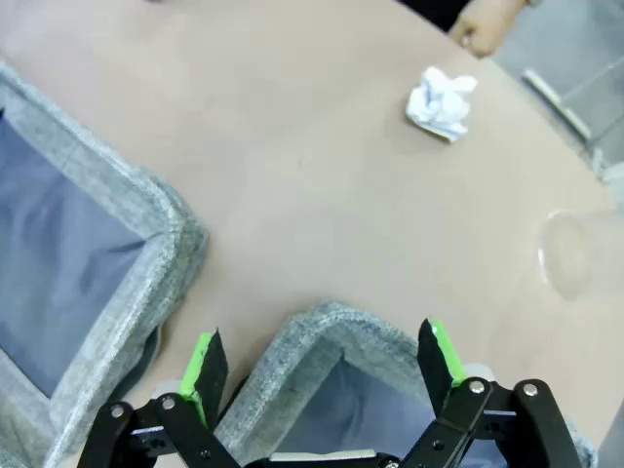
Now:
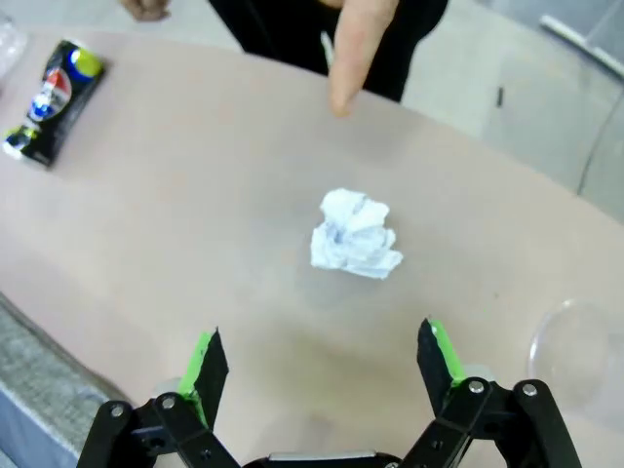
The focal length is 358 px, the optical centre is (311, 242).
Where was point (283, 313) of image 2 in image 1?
[372, 150]
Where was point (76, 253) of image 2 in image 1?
[169, 67]
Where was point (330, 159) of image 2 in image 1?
[417, 61]
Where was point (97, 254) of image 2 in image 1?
[196, 71]
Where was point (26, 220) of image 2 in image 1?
[109, 35]
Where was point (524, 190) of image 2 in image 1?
[536, 127]
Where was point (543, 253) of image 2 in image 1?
[547, 171]
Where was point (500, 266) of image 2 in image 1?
[521, 168]
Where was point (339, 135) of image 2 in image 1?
[424, 50]
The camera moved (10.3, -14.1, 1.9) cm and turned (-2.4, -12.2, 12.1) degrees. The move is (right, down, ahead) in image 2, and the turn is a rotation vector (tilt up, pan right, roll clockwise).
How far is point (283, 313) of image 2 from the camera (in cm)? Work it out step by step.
In image 1: (372, 150)
Lens distortion: small
Without the rotation = (372, 150) rotated by (2.4, 12.2, -12.1) degrees = (431, 108)
Shift in y = 108 - 313 = -205 px
Pixels from centre = 108 - 242 = -134 px
Depth = (focal length * move down - pixels from centre * move ahead) / shift = (358 * (-14.1) - (-134) * 1.9) / (-205) = (-5047.8 - (-254.6)) / (-205) = -4793.2 / (-205) = 23.4 cm
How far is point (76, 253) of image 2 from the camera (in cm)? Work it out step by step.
In image 1: (169, 67)
Lens distortion: too large to triangulate
Depth: about 24.8 cm
